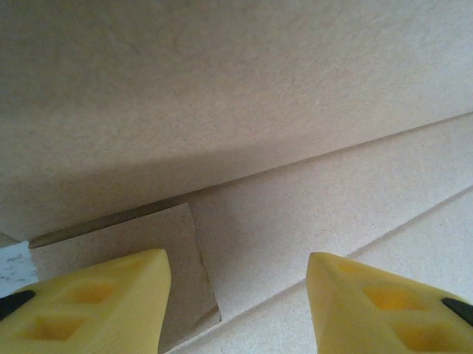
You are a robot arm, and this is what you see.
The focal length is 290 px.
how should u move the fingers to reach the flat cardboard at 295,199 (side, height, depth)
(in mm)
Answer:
24 mm to the right, 2 mm up, 36 mm forward.
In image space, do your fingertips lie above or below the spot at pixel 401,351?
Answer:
Above.
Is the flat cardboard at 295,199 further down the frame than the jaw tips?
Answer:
No.
